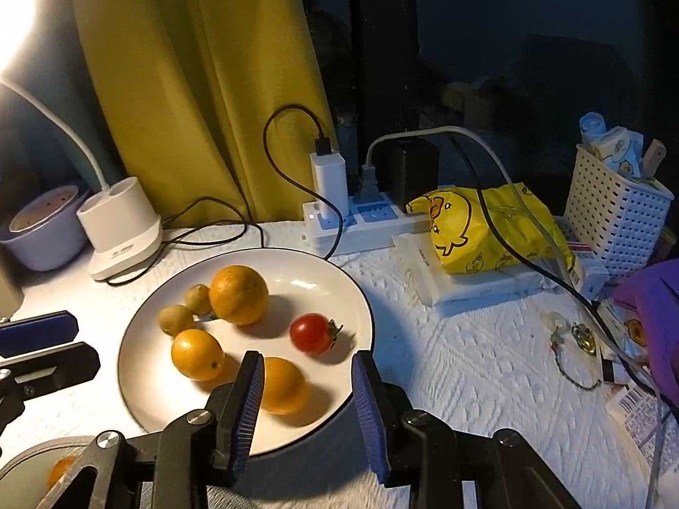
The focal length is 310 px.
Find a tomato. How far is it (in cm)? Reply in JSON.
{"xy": [312, 333], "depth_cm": 18.9}
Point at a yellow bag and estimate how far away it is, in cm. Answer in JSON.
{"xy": [466, 247], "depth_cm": 20.8}
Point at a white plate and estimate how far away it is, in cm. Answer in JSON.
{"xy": [304, 283], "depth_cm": 24.6}
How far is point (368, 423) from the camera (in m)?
0.084
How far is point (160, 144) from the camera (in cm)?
29.3
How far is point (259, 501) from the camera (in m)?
0.135
